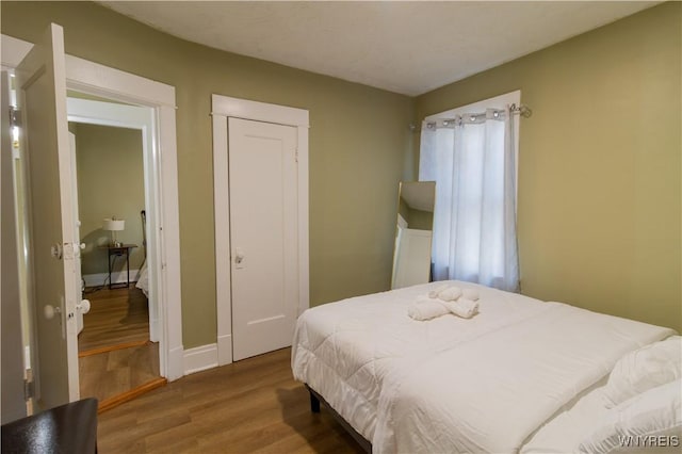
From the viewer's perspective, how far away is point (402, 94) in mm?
3674

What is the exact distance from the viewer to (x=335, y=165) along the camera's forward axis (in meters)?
3.28

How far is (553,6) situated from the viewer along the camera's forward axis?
205 cm

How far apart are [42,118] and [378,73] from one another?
8.27 feet

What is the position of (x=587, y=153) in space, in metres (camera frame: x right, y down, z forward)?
(1.78, -0.53, 2.38)

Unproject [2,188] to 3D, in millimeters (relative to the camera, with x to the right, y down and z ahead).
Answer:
(-1709, -196, 1670)

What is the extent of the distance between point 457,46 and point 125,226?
5.40 metres

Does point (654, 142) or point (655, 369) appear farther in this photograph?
point (654, 142)

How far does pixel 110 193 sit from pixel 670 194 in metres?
6.46

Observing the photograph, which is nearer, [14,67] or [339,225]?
[14,67]

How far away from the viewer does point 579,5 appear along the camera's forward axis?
2.05m

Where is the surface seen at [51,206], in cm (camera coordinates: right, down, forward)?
(-125, -9, 142)

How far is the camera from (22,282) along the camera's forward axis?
2.09 m

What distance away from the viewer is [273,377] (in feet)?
8.42

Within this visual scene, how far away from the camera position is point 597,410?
3.54 ft

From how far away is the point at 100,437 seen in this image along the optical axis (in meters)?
1.89

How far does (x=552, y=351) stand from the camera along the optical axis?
1462 millimetres

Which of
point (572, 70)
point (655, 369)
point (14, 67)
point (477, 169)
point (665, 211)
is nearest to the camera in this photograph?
point (655, 369)

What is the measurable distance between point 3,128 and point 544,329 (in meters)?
2.93

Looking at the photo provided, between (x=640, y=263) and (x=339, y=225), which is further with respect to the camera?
(x=339, y=225)

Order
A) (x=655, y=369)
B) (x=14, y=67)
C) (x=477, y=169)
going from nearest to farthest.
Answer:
(x=655, y=369), (x=14, y=67), (x=477, y=169)

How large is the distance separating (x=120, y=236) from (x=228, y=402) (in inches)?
170

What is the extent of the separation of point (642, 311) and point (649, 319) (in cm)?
5
